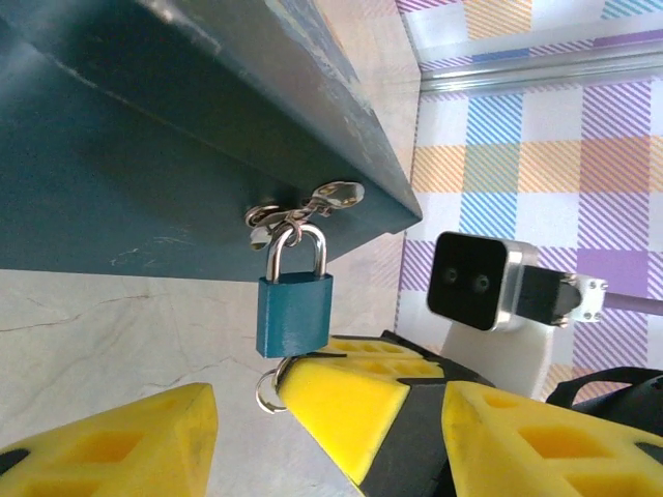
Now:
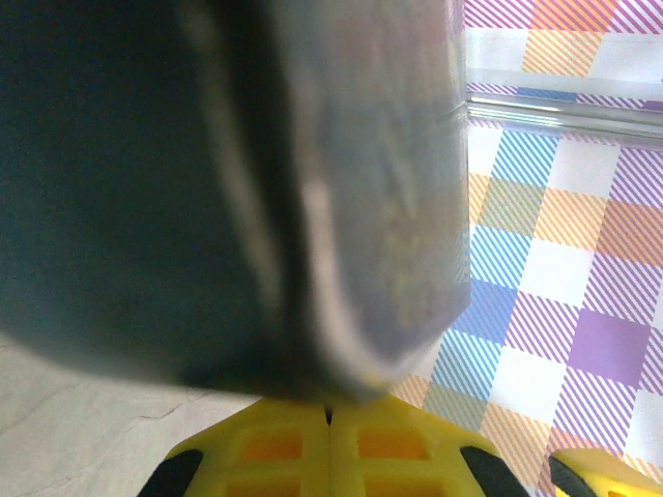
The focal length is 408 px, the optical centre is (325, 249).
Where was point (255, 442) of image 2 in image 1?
on the gripper
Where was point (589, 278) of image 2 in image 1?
[579, 217]
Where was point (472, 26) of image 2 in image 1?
[411, 10]
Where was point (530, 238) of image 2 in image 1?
[516, 193]
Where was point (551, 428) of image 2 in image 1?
[573, 367]
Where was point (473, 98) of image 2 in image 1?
[434, 76]
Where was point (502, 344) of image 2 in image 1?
hidden
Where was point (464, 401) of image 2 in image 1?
hidden
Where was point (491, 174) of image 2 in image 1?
[466, 142]
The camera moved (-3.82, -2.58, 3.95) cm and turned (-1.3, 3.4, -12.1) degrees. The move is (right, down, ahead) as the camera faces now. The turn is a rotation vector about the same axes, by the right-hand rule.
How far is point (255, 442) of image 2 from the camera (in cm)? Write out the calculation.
Same point in image 1: it moves with the camera, so can't triangulate
Depth by eye ~ 7.1 cm
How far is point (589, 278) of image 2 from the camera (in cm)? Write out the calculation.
Same point in image 1: (579, 217)
Lens distortion: small
Corrected for the turn = (579, 217) rotated by (1.3, -3.4, 12.1) degrees = (549, 259)
Disparity in x = 549 - 589 = -40 px
Pixels from centre = 549 - 325 = 224 px
Depth = (focal length * move right - pixels from centre * move ahead) / disparity = (408 * (-3.82) - 224 * 3.95) / (-40) = (-1558.56 - 884.8) / (-40) = -2443.36 / (-40) = 61.1 cm
